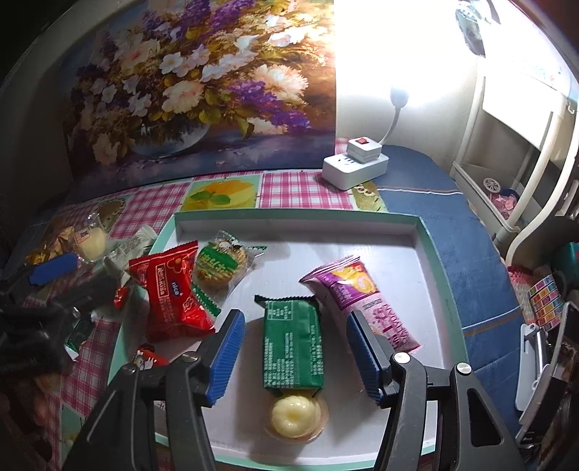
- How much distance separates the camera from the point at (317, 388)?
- 13.0 cm
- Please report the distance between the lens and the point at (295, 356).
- 14.2 cm
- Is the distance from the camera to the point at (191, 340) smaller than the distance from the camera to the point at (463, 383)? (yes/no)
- No
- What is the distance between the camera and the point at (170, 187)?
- 32.7 cm
